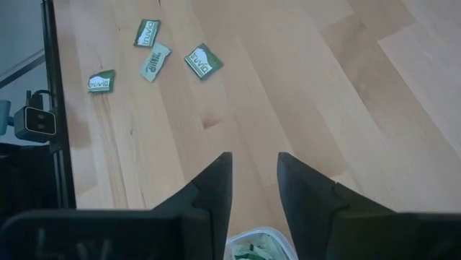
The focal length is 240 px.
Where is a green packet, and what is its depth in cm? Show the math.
Position in the image: (204, 62)
Endpoints: (193, 70), (212, 53)
Span in the image = √((212 - 193)² + (70 - 53)²) = 25 px
Physical span ≈ 3.7 cm
Distance = focal length × physical span / span in the image = 240 × 3.7 / 25 = 35.5 cm
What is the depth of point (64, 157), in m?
0.375
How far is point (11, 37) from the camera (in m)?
1.906
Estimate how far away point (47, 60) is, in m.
0.450
